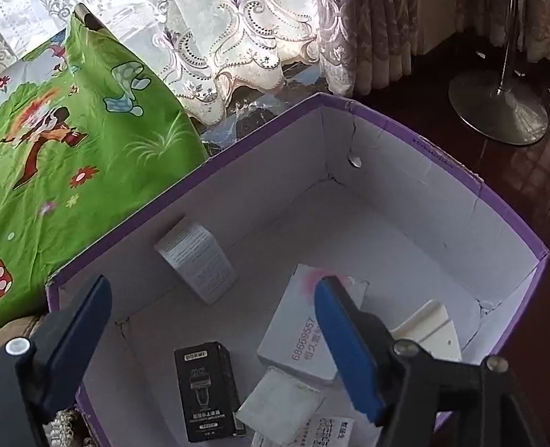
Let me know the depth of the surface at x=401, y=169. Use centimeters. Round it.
Around 28 cm.
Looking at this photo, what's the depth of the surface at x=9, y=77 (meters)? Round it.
Around 0.53 m.
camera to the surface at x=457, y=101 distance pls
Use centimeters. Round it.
Around 108 cm.
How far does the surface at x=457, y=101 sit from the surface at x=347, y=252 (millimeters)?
Around 1070 mm.
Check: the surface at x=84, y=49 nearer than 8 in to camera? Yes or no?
No.
